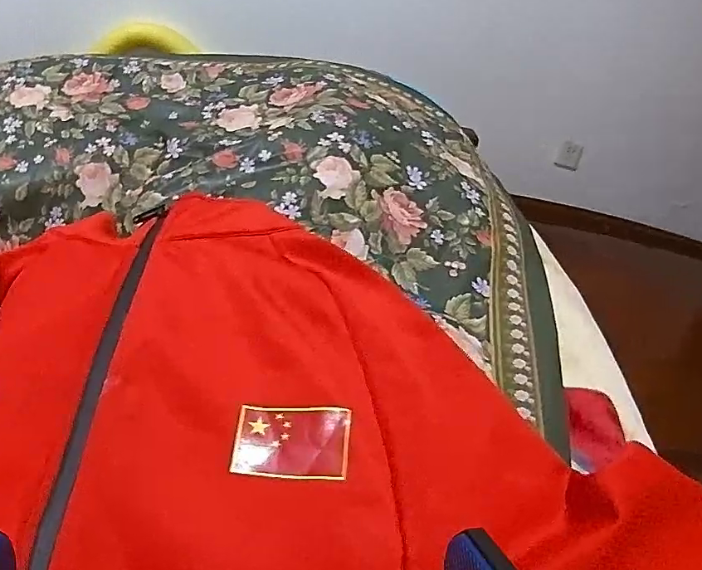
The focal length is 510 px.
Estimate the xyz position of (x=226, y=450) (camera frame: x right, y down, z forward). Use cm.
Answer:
(-5.9, 8.0, 23.3)

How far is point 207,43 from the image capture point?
47.18 inches

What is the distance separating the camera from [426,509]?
0.778ft

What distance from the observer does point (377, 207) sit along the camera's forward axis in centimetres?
45.2

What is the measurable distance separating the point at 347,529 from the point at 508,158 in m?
1.46

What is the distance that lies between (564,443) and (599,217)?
151.8 centimetres

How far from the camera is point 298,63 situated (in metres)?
0.65

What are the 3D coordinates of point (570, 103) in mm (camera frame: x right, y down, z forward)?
(672, -558, 1366)

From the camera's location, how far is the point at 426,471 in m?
0.25

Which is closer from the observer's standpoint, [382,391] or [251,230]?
[382,391]

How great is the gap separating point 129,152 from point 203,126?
85 mm

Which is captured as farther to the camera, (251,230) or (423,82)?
(423,82)

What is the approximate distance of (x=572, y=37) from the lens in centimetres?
123.6

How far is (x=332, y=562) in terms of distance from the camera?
19.4cm

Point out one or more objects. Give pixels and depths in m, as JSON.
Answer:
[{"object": "bed", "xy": [416, 192], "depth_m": 0.490}]

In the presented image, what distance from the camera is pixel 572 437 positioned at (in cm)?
34.2

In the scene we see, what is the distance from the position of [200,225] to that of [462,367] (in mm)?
197

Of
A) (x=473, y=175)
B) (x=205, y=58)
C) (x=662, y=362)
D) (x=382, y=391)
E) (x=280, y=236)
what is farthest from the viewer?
(x=662, y=362)
